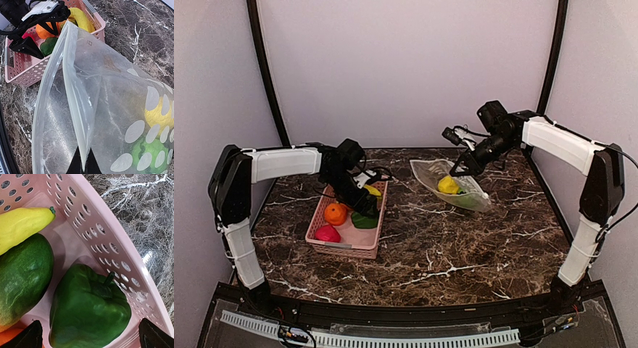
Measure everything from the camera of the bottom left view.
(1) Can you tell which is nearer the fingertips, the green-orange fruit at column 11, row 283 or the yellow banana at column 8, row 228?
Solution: the green-orange fruit
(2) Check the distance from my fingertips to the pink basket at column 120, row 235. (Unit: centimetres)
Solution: about 7.5 cm
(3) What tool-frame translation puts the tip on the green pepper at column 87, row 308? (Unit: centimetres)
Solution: left 0.3 cm, up 2.3 cm, forward 0.0 cm
